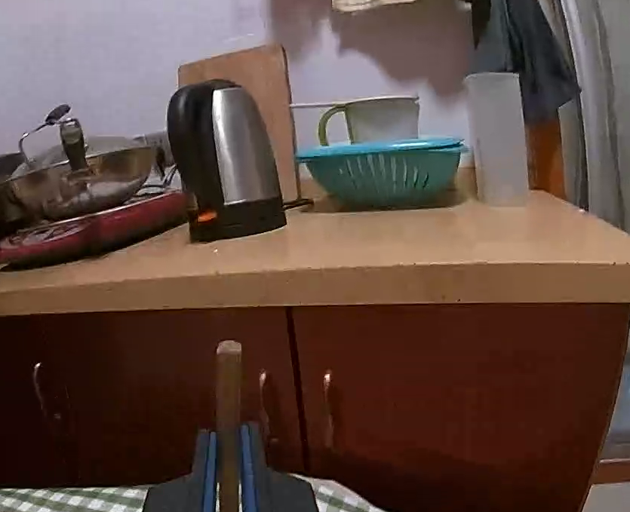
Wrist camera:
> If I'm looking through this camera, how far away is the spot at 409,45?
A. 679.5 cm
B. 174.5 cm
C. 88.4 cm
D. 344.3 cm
C
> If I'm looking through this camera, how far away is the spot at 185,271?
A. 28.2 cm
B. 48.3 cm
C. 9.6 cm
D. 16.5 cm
B
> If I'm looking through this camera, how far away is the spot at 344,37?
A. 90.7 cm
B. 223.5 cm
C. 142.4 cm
A
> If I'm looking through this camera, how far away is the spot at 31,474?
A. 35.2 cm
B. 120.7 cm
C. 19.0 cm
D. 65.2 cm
D
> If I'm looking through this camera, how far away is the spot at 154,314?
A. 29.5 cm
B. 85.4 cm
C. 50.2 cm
C
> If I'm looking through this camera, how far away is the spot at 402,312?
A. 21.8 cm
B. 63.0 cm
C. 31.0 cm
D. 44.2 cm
D
